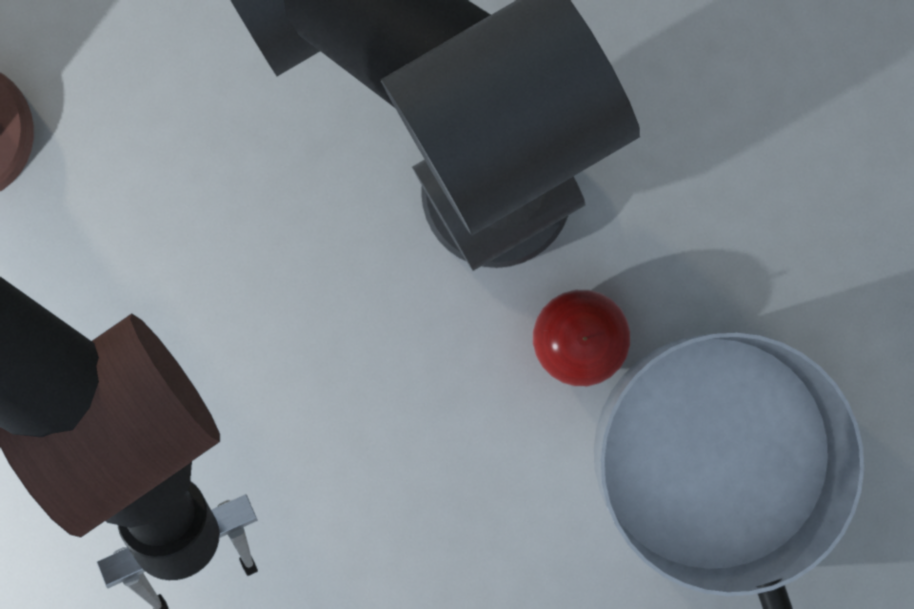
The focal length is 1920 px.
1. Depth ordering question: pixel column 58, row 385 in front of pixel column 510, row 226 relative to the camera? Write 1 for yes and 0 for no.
1
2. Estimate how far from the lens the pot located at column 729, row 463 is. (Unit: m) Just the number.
1.57
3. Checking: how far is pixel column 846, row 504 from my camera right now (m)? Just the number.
1.47
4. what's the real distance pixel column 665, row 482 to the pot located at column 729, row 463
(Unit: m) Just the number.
0.06
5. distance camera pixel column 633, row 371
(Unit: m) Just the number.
1.50
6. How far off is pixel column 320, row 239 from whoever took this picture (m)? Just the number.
1.57
